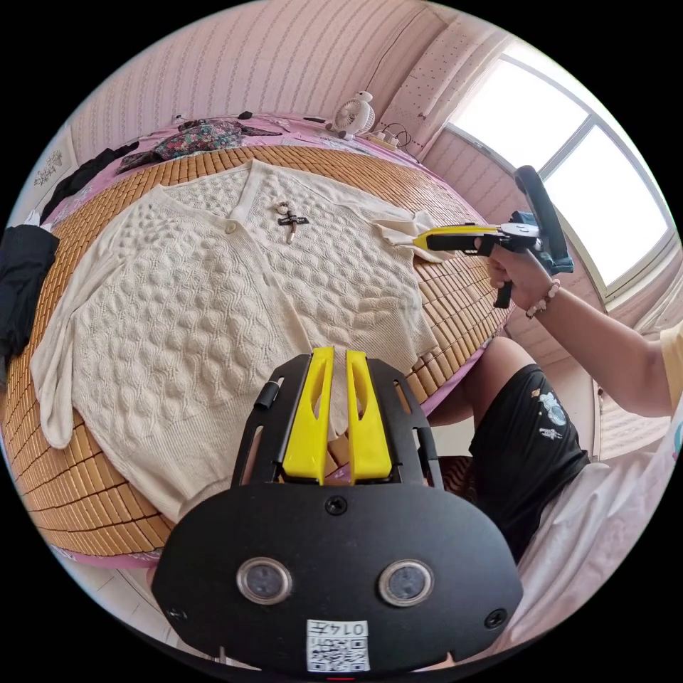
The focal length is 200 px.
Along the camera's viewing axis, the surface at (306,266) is 250mm out.
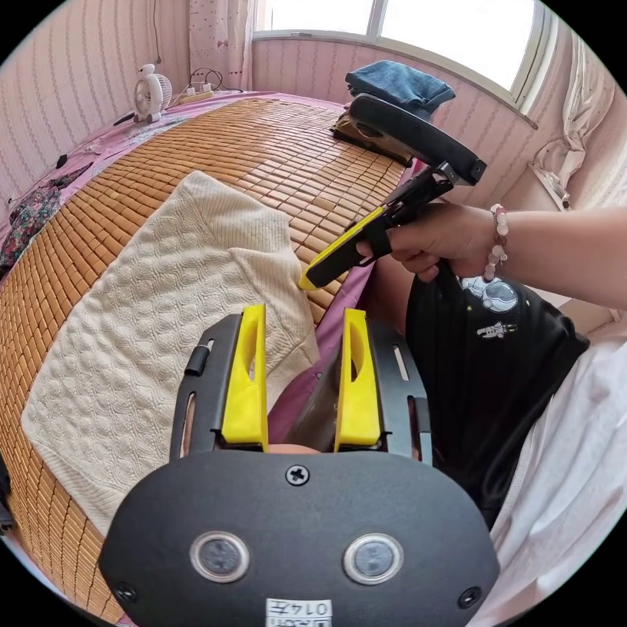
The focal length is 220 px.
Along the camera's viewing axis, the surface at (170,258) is 228mm out.
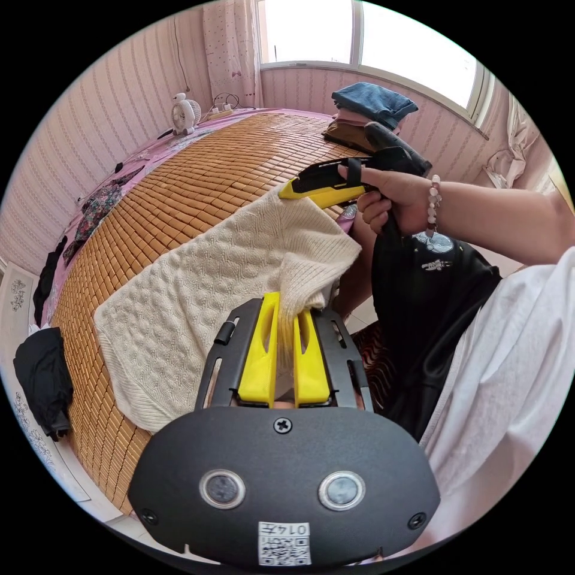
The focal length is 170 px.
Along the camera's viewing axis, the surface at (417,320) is 195mm out.
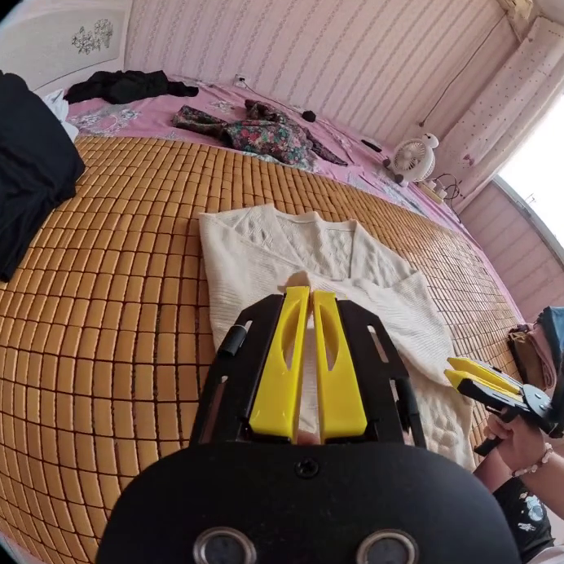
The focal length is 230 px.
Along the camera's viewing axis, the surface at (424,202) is 1021mm out.
